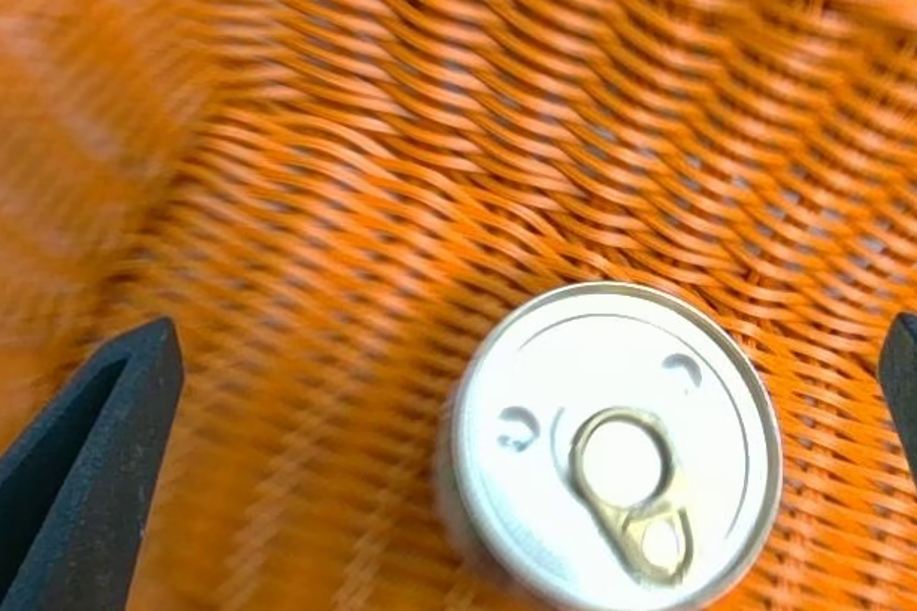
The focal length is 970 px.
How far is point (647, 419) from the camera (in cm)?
19.2
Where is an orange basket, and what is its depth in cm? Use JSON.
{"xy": [293, 94], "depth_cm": 23.6}
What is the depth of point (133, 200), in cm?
21.9
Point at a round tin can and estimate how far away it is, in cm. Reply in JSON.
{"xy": [611, 433], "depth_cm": 19.0}
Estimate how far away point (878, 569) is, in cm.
23.5
